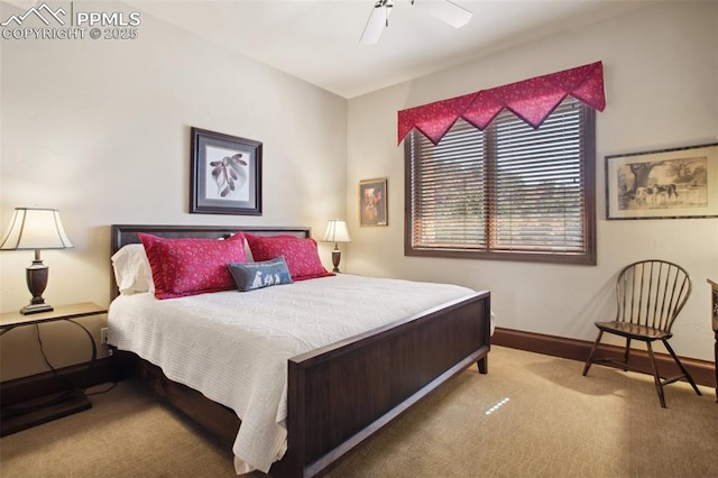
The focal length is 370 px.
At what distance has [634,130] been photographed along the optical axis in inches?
111

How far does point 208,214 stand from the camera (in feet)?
10.8

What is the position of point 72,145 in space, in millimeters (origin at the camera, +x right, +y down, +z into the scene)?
(-1980, -647, 2537)

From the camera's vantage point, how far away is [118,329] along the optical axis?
2.44 meters

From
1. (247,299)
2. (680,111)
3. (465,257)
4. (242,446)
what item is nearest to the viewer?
(242,446)

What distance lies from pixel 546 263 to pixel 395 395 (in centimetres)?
210

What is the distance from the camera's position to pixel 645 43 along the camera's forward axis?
278 cm

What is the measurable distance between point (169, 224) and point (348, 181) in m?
2.28

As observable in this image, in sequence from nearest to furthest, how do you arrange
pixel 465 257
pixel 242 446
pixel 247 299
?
pixel 242 446
pixel 247 299
pixel 465 257

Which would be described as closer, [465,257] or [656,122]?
[656,122]

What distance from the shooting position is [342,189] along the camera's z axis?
15.3 ft

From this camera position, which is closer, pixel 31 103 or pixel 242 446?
pixel 242 446

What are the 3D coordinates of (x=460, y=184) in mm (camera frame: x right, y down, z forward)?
(1039, -557, 3758)

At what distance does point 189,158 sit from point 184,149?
80 millimetres

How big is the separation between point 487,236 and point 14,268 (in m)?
3.66

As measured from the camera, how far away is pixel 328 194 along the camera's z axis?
14.7ft

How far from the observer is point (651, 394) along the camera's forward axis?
2393 millimetres

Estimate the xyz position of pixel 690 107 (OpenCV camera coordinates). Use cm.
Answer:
(237, -94, 262)

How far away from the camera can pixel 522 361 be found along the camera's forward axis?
9.99 feet

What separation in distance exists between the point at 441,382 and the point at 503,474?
24.3 inches

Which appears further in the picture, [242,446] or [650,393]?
[650,393]

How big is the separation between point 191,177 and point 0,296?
4.82 ft

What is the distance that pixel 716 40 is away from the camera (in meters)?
2.54
